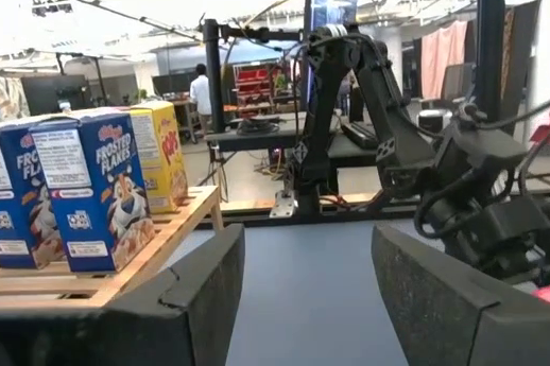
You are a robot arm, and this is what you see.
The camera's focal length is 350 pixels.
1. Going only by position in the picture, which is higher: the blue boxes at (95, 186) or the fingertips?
In the picture, the blue boxes at (95, 186) appears higher than the fingertips.
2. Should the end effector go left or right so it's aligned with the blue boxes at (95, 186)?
My answer: left.
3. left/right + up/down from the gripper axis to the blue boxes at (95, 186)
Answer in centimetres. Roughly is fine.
You'd move 15 centimetres left and 4 centimetres down.
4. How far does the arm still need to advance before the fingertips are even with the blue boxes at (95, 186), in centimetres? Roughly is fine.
Looks like 14 centimetres.
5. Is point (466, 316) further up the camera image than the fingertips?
No.
